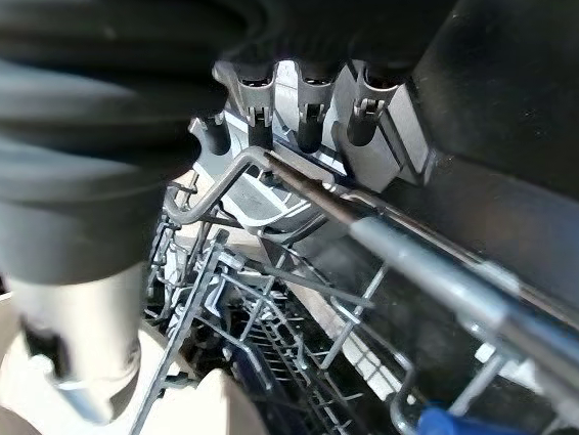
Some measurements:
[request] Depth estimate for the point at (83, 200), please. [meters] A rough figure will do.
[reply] 0.05 meters
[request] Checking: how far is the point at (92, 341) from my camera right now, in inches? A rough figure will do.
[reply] 3 inches
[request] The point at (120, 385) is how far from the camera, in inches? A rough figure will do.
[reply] 4 inches
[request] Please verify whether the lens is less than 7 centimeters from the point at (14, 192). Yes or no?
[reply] yes
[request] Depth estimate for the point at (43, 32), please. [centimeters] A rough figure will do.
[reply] 4 centimeters
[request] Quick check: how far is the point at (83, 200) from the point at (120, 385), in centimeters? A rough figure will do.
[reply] 7 centimeters
